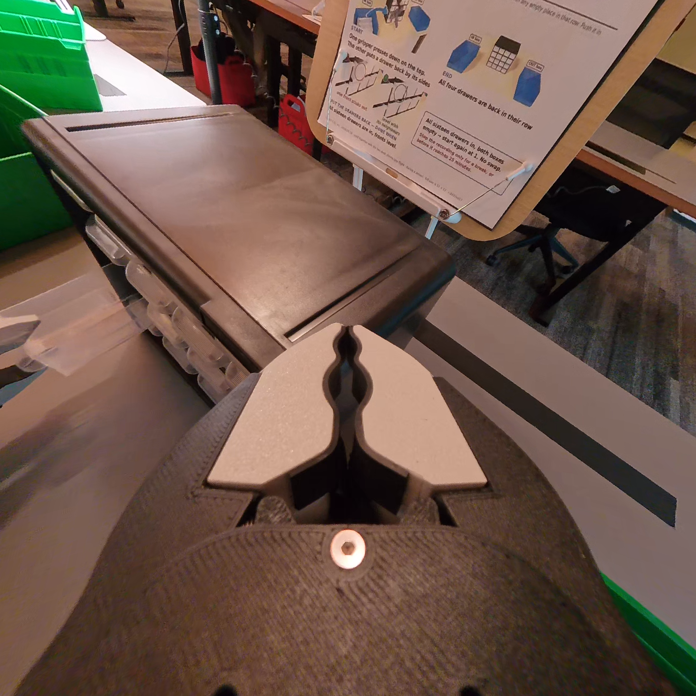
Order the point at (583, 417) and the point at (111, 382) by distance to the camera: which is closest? When the point at (583, 417) and the point at (111, 382) are compared by distance to the camera, the closer is the point at (111, 382).
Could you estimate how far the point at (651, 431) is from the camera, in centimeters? The distance from the camera to the point at (651, 431) is 45 cm.
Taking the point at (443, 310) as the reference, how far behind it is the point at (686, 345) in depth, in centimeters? The range offset of the point at (686, 345) beyond the point at (443, 310) is 137 cm.
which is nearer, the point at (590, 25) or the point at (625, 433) The point at (590, 25) and the point at (625, 433) differ in depth, and the closer of them is the point at (590, 25).
